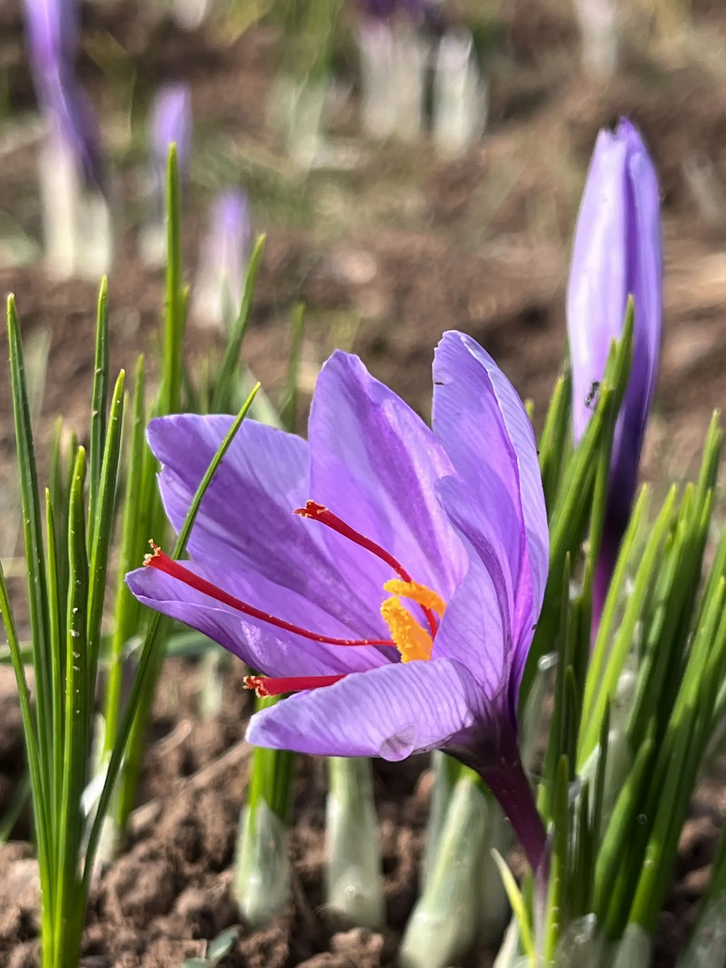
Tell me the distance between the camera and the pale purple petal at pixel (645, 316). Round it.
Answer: The pale purple petal at pixel (645, 316) sits about 21 cm away.
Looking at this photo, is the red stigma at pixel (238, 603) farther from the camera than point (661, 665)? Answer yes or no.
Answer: No.
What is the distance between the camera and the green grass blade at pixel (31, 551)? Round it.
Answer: The depth is 19 cm.
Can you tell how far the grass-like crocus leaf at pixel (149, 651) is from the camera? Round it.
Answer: 19 cm.
